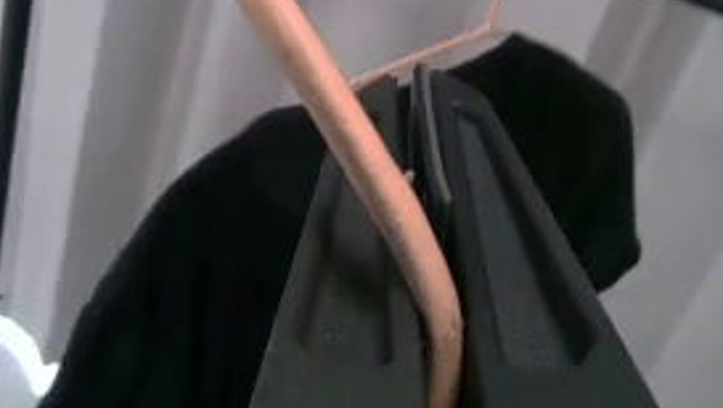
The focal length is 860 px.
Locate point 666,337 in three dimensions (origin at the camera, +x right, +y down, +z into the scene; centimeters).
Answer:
(38.4, 16.6, 110.6)

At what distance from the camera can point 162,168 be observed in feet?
4.20

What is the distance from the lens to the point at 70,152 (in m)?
1.28

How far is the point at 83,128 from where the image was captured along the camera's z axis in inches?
49.20

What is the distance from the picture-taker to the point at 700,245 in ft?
3.37

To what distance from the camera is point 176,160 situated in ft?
4.11

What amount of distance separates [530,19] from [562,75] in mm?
417

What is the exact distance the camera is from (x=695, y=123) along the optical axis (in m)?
0.96

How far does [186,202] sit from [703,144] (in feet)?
2.21

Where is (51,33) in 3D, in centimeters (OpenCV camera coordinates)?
(-44.1, -24.4, 118.4)

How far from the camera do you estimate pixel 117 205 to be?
1.35 meters

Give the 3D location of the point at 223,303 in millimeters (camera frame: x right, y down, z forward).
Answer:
(-89, 63, 558)

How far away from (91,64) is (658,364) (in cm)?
86.6

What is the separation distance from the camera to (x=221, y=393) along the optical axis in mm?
591

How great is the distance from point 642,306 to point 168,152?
0.69 m

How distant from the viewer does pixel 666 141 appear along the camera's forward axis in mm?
981

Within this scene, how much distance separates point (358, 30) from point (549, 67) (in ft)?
1.68
